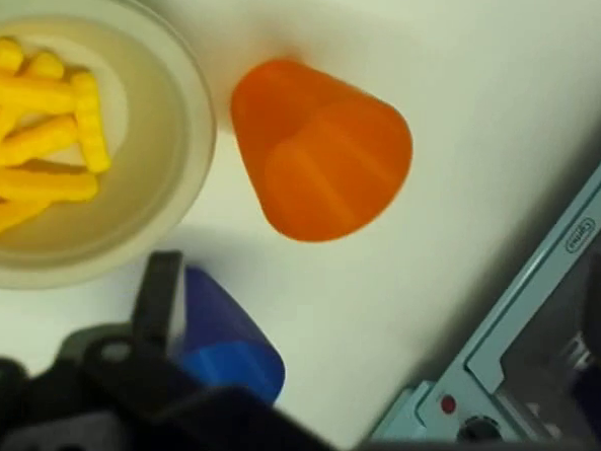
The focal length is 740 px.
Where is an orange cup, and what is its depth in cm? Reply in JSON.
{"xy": [301, 116], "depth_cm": 32.4}
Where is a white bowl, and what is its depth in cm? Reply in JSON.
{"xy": [67, 17], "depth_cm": 30.9}
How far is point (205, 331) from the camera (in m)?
0.377
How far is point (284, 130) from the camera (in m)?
0.329
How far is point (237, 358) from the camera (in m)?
0.370
